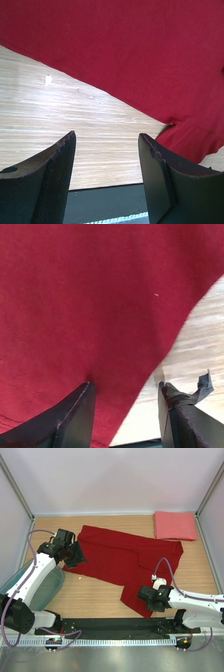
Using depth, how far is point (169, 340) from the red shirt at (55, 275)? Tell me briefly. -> The distance of point (169, 340) from the red shirt at (55, 275) is about 6 cm.
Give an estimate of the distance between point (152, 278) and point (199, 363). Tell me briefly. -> Measured in 3D, the distance from point (152, 278) to point (199, 363) is 5 cm.
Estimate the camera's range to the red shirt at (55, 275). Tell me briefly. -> The red shirt at (55, 275) has a depth from the camera of 13 cm.
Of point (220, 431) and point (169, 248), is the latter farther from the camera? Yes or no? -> yes
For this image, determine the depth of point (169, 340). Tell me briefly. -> From where the picture was taken, point (169, 340) is about 14 cm away.
